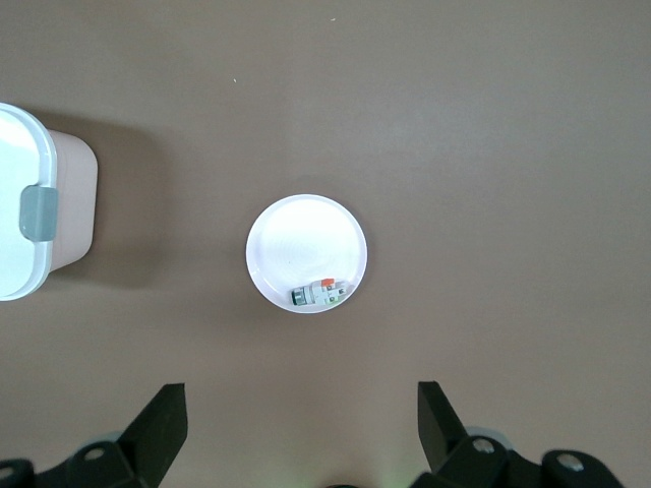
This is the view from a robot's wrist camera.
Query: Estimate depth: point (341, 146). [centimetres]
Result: 59.4
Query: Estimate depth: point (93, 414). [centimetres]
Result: 66.8
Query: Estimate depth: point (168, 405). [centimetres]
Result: 13.3
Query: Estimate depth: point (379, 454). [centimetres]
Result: 67.1
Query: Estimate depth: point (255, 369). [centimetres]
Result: 65.1
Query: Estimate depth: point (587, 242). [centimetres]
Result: 60.8
